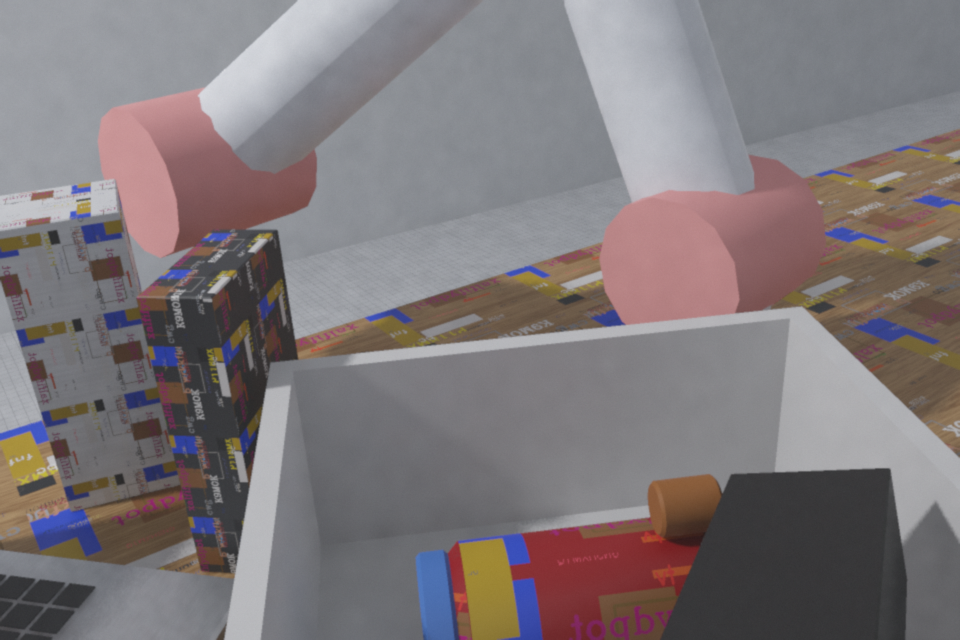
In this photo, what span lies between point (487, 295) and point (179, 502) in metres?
0.358

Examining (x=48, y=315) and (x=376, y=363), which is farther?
(x=48, y=315)

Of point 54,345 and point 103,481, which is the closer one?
point 54,345

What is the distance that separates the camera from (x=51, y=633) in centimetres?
48.2

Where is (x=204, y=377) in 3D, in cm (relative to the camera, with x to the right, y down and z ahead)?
(-14.0, 2.9, 47.6)

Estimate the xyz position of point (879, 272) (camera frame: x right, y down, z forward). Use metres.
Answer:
(0.367, -0.044, 0.859)

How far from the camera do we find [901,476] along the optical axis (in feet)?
1.375

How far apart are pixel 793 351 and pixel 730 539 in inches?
7.70

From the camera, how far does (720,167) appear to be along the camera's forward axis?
589 mm

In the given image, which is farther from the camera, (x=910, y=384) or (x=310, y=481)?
(x=910, y=384)

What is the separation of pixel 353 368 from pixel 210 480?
0.099m

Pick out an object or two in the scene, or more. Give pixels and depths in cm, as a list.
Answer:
- box [218,373]: 47.4 cm

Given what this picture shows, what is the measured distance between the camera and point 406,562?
530 millimetres

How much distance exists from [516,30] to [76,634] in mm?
2960

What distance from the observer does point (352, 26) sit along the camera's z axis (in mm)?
604

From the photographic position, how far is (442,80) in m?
3.109

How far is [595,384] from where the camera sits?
52.3 cm

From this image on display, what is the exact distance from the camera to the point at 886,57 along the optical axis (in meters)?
4.229
